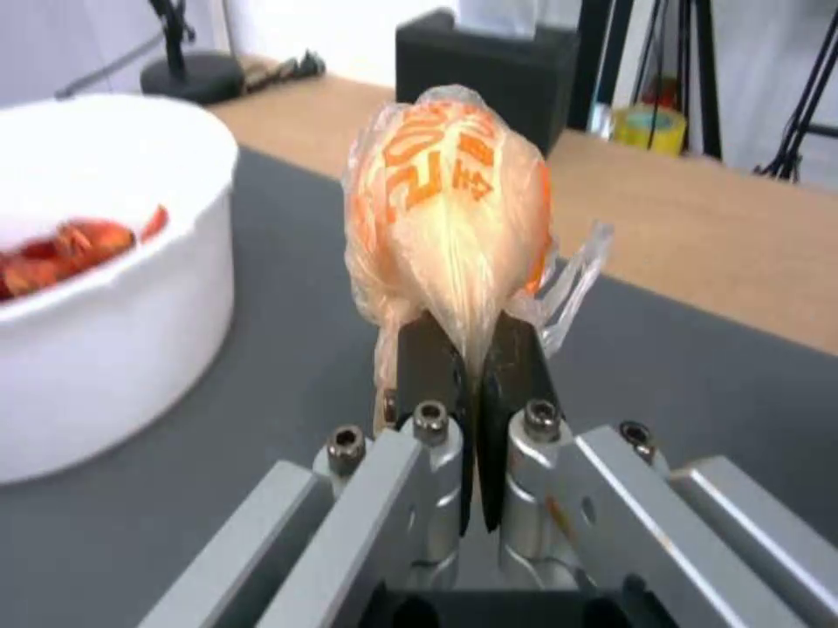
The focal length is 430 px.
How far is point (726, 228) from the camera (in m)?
0.386
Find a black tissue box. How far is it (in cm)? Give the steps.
Pixel: (484, 75)
Opposite edges: (395, 66), (572, 92)
Size in the image = √((572 - 395)² + (92 - 66)²) = 179 px
Actual size ≈ 21.4 cm
Distance from the camera = focal length × actual size / size in the image = 430 × 21.4 / 179 = 51.4 cm
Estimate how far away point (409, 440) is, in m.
0.079
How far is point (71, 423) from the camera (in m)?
0.212
